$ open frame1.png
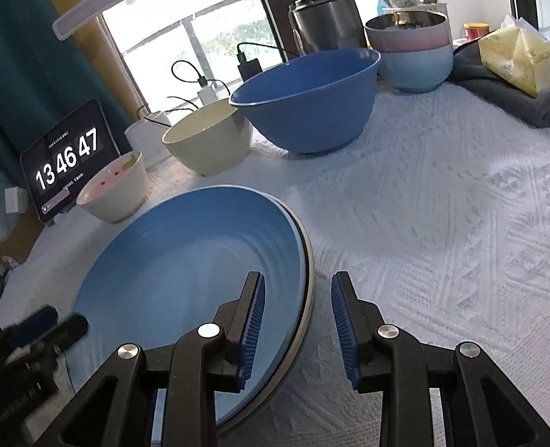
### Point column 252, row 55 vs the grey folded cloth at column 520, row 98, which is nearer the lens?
The grey folded cloth at column 520, row 98 is closer.

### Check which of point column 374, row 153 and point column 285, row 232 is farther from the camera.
The farther one is point column 374, row 153.

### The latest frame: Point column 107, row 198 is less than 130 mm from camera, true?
no

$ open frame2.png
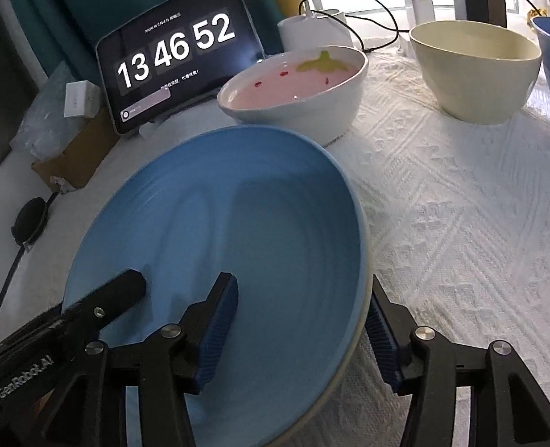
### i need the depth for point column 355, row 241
Approximately 101 mm.

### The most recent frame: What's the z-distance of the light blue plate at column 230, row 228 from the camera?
Depth: 157 mm.

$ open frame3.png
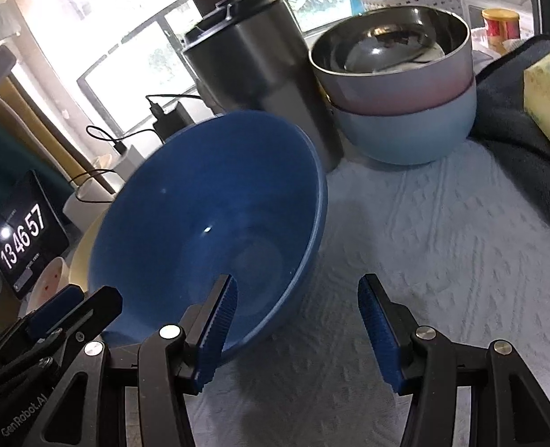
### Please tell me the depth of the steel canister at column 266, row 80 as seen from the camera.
Close to 169 mm.

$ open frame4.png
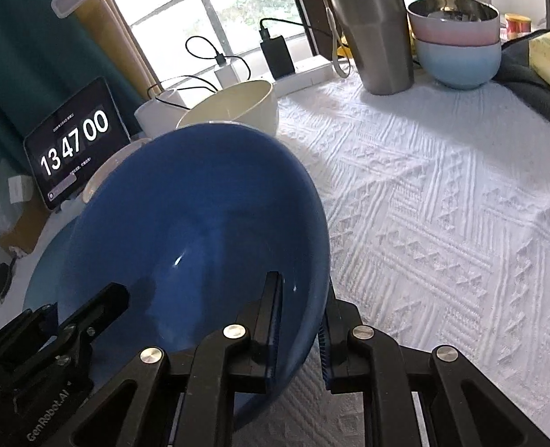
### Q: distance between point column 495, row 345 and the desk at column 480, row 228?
The distance is about 83 mm.

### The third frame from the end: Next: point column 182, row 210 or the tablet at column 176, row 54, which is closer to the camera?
Closer: point column 182, row 210

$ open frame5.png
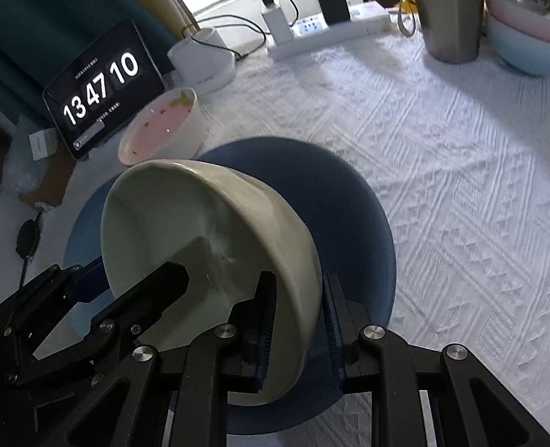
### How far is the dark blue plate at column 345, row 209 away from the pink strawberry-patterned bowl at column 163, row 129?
Straight line: 300 mm.

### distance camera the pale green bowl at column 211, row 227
The pale green bowl at column 211, row 227 sits about 164 mm away.

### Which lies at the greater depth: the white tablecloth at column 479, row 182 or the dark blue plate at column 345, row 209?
Farther: the white tablecloth

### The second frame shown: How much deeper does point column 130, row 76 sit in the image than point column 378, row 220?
Point column 130, row 76 sits 177 mm further back.

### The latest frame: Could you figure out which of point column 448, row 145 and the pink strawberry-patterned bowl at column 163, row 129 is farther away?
Probably the pink strawberry-patterned bowl at column 163, row 129.

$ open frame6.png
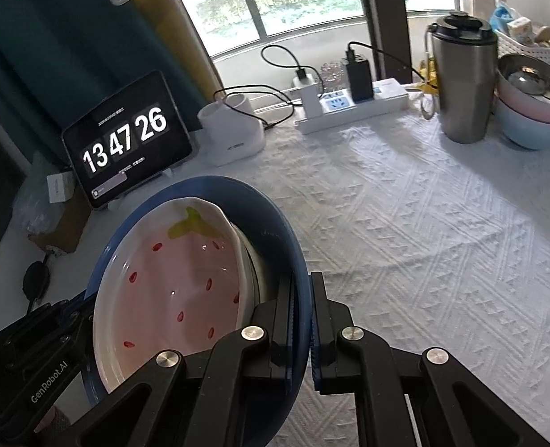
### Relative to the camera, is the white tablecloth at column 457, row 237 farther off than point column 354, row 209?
no

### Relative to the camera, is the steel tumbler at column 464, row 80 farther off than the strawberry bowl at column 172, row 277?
yes

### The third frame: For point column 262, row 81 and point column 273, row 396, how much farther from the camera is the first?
by 26 mm

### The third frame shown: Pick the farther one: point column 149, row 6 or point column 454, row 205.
I'd go with point column 149, row 6.

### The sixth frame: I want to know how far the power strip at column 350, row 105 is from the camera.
Its depth is about 385 mm.

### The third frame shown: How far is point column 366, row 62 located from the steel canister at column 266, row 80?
Estimated: 80 mm.

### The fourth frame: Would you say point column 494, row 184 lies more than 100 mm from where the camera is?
yes

